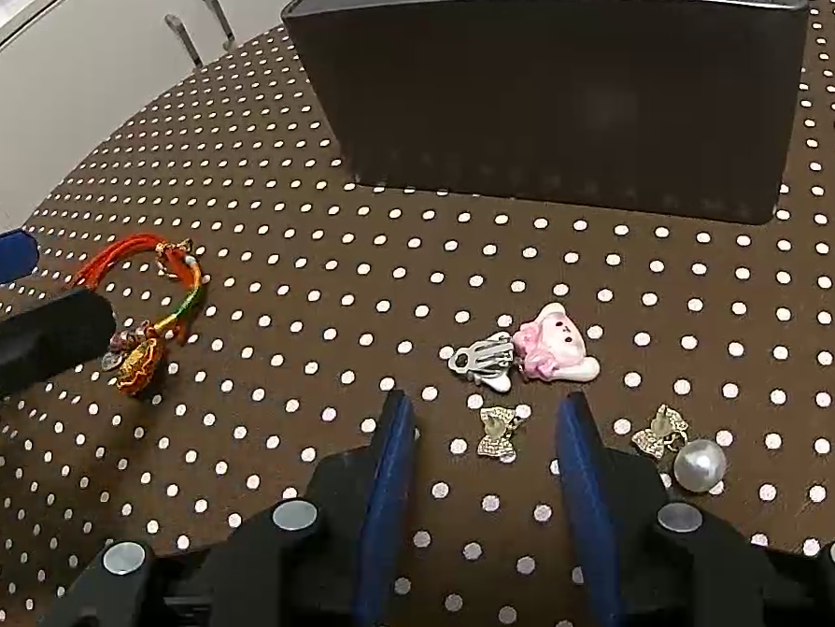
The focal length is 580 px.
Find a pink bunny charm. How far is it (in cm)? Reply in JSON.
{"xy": [549, 347], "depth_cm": 13.4}
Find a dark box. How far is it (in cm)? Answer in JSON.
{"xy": [596, 51], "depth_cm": 12.6}
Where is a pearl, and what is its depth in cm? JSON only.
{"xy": [700, 464], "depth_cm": 10.7}
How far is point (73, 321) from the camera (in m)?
0.108
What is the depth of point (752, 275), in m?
0.142
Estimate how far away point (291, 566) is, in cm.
6.5
